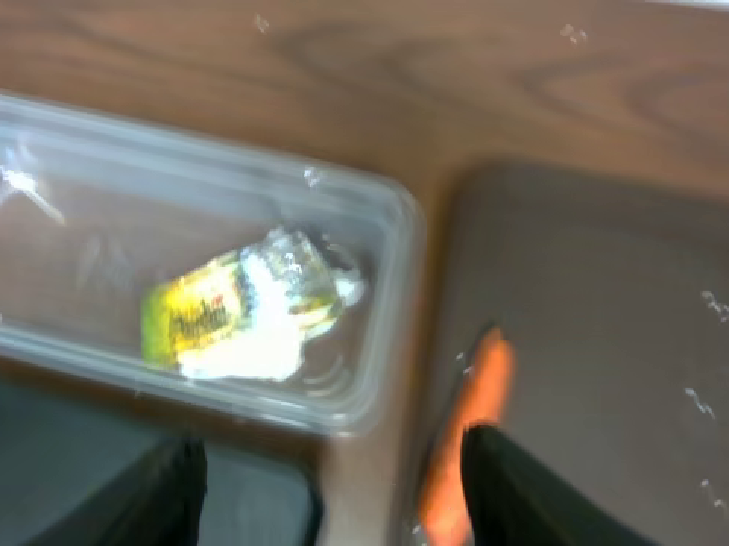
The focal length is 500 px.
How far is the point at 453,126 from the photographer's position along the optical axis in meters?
0.40

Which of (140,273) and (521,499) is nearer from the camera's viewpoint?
(521,499)

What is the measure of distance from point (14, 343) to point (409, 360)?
0.899ft

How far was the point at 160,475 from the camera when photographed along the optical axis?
7.0cm

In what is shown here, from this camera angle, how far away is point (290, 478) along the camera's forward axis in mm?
320

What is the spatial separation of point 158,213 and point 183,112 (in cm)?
8.7

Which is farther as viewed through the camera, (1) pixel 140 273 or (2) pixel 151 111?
(2) pixel 151 111

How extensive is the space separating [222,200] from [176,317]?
9.0 cm

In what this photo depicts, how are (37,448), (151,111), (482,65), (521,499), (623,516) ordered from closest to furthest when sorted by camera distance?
(521,499) < (37,448) < (623,516) < (151,111) < (482,65)

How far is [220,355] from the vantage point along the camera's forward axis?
32.4cm

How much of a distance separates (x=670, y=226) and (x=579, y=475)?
0.656 ft

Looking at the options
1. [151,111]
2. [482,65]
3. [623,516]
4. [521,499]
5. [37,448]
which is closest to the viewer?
[521,499]

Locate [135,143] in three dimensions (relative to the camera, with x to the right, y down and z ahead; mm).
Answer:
(-173, -98, 361)

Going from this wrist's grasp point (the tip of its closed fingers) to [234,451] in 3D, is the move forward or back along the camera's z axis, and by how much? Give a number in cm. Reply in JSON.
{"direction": "forward", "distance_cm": 22.7}

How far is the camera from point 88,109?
373mm

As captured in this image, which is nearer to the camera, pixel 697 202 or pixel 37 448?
pixel 37 448

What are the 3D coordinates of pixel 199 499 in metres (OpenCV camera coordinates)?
(-0.032, 0.043, 0.092)

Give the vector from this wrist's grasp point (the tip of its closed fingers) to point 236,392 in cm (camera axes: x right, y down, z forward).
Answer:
(-8.1, 4.7, 23.7)

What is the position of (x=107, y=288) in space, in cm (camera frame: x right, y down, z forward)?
(-18.3, 1.1, 33.9)

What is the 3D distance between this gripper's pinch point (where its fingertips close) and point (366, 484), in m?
0.26

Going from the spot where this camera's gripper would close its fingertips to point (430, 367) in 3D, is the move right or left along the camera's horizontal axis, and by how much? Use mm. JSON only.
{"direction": "right", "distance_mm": 52}

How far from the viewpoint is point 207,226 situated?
0.35 metres

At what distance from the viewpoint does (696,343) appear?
368 millimetres

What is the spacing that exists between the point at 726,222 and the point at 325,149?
314 mm

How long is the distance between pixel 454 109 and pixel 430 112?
0.066 ft

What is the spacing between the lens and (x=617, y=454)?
344 mm

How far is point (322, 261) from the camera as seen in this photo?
1.173ft
